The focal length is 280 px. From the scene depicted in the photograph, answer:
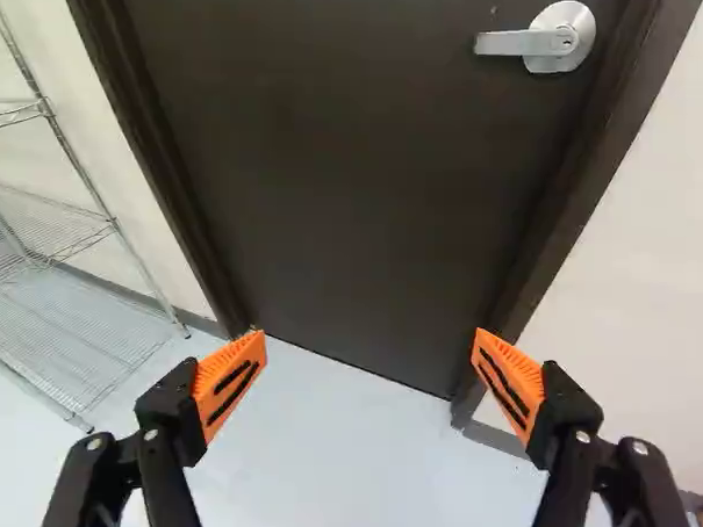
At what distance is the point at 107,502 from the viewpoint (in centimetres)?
9.6

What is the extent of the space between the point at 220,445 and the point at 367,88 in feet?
3.58

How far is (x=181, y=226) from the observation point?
83.7 cm

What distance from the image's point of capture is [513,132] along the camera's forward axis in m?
0.45

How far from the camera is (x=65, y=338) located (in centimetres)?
121.8

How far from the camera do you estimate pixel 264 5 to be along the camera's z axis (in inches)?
19.00

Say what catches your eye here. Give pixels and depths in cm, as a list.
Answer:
- silver handle [552,41]: 33.4 cm
- dark door [330,192]: 64.7 cm

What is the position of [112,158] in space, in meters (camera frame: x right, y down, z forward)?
(-0.647, -0.284, 0.775)

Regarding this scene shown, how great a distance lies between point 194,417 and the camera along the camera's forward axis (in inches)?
4.57

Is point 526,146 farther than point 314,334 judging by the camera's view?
No

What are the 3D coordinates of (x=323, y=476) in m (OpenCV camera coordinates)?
(-0.086, 0.652, 0.820)

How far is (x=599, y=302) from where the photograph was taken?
18.80 inches

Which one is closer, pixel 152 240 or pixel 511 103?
pixel 511 103

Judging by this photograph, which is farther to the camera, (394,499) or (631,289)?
(394,499)

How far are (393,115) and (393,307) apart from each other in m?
0.49

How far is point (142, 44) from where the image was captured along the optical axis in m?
0.60

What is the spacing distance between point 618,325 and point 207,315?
51.03 inches

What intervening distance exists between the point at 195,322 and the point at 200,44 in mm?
1036
